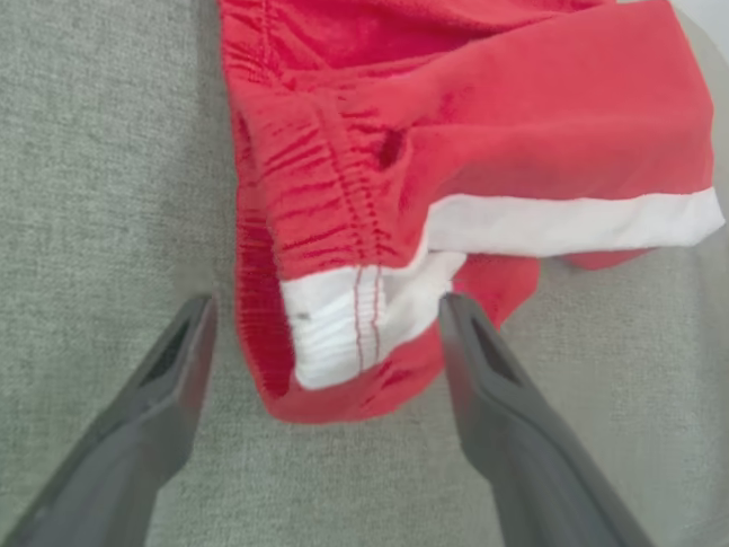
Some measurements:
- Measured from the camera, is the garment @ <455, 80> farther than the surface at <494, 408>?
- Yep.
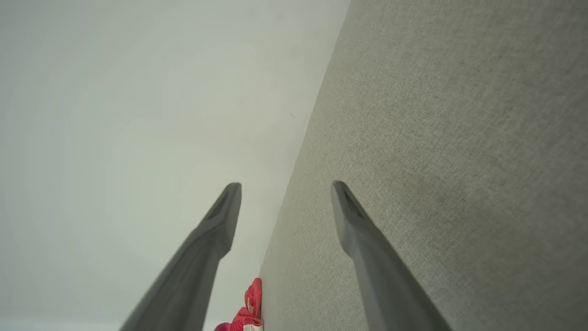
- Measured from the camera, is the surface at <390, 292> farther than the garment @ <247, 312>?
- Nope.
